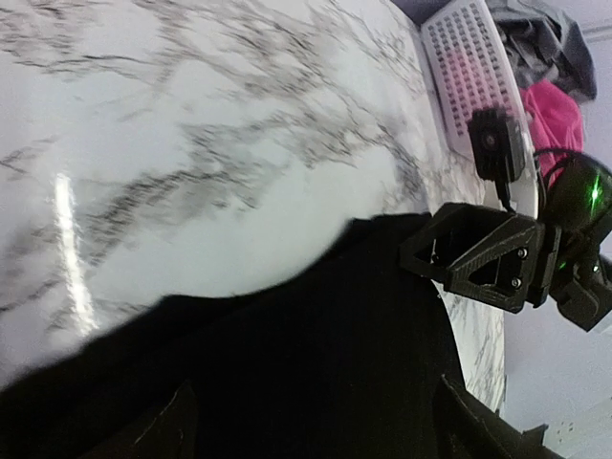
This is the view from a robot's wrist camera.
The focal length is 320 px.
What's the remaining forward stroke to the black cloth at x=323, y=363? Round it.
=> About 5cm.
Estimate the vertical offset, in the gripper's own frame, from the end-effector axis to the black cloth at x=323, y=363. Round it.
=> 3cm down.
